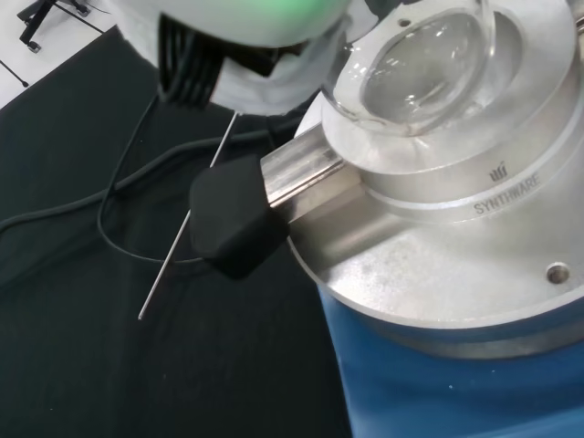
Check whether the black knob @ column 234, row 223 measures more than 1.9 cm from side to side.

Yes

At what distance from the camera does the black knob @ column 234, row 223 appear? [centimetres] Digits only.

18.8

